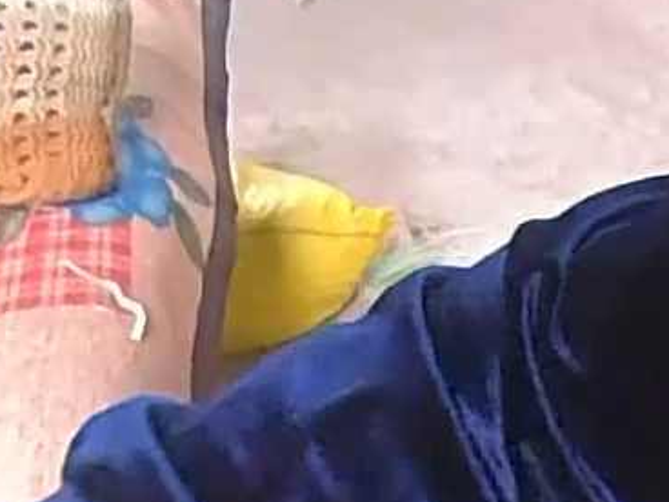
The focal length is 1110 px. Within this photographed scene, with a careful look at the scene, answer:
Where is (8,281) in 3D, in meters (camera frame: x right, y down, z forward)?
(-0.152, 0.014, 0.520)

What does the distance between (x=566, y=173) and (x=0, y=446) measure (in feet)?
3.761

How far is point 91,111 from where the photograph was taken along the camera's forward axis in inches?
22.55

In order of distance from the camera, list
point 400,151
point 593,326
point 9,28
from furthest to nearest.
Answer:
point 400,151, point 9,28, point 593,326

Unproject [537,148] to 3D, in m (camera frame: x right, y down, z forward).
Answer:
(0.282, -0.143, 1.531)

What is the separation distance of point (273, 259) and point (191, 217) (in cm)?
57.1

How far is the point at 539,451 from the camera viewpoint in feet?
0.987

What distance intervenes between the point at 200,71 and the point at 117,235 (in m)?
0.241

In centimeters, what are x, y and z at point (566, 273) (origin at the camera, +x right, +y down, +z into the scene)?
(6.1, 0.6, 29.4)

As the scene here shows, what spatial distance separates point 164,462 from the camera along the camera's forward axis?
295 mm

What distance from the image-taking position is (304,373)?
0.320m

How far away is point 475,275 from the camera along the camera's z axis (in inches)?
13.64

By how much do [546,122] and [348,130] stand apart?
0.292 m

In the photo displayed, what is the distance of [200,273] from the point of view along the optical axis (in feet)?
1.970

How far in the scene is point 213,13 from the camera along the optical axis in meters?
0.923

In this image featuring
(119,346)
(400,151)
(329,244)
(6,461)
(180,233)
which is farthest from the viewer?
(400,151)

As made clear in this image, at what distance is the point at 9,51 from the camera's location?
54.0 centimetres

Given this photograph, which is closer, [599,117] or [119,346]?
[119,346]

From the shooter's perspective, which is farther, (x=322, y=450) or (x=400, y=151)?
(x=400, y=151)

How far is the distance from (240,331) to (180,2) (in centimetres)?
44.0

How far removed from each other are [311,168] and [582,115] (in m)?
0.411

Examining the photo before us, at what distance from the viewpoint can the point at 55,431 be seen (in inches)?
17.09

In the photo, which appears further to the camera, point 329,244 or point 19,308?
point 329,244
